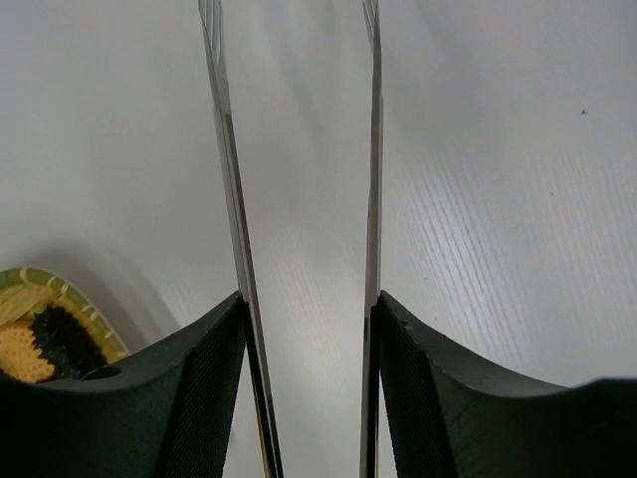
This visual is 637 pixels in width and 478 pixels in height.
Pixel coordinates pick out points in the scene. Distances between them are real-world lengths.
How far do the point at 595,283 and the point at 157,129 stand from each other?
0.32 m

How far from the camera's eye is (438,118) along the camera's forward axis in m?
0.26

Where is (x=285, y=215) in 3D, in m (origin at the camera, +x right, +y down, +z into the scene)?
(-0.023, -0.019, 0.275)

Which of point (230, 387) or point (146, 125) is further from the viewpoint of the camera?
point (146, 125)

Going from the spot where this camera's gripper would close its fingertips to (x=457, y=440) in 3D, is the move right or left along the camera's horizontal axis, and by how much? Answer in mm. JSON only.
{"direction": "right", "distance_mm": 25}

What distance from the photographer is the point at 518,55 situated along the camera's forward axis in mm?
250

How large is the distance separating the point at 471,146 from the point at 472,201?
3.6 centimetres

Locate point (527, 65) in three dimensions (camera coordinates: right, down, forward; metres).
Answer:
(0.135, -0.115, 0.250)

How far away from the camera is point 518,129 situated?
255 mm

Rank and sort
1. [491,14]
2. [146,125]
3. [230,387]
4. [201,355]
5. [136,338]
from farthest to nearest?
[136,338]
[146,125]
[491,14]
[230,387]
[201,355]

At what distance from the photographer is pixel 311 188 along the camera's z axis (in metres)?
0.27

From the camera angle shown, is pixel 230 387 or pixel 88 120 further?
pixel 88 120

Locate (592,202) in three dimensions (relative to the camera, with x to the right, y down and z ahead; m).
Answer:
(0.182, -0.026, 0.257)

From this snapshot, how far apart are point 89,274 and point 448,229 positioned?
0.872 feet

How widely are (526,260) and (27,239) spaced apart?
0.36 m

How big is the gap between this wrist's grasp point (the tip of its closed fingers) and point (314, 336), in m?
0.14

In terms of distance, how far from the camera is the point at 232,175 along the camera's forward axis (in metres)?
0.28

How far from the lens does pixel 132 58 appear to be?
0.27m

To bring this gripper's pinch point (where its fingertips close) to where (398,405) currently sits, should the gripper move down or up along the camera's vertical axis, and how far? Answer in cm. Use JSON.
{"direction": "down", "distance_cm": 2.1}

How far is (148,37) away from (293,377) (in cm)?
26.3

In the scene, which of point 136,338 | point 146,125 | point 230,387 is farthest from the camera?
point 136,338

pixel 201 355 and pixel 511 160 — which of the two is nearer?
pixel 201 355

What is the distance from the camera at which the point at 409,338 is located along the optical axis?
0.315ft

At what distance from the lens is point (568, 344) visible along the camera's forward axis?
26.9 cm

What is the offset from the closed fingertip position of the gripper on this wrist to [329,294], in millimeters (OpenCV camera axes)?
(12, 17, 130)

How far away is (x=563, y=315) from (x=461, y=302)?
70mm

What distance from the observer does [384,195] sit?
268mm
